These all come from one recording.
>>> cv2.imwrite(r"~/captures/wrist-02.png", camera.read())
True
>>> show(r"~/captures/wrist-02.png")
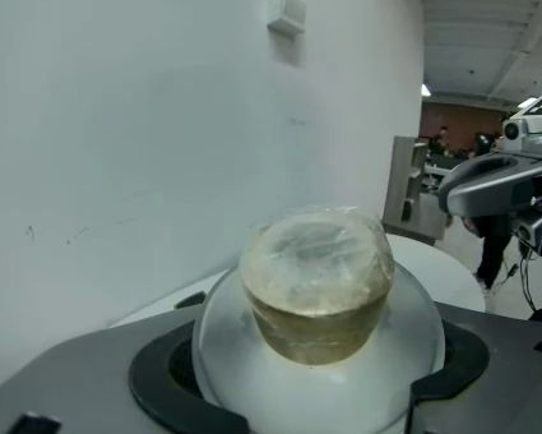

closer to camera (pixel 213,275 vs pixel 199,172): Pixel 199,172
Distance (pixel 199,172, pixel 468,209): 40.7 cm
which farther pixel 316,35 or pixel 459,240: Pixel 459,240
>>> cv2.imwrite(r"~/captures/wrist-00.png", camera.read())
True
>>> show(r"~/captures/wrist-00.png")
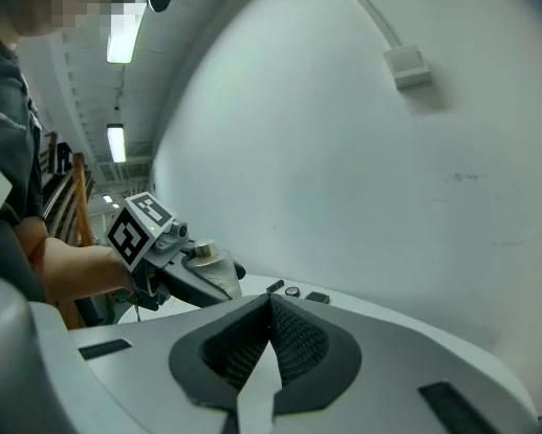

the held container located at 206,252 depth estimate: 21.0 cm
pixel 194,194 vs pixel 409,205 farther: Pixel 194,194
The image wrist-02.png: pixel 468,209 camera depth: 10.5 cm
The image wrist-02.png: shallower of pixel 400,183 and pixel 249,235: Pixel 249,235
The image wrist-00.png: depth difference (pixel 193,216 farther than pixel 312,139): 85.9 cm
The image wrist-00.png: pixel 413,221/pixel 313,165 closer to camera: Pixel 413,221
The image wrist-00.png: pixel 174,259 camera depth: 18.9 cm
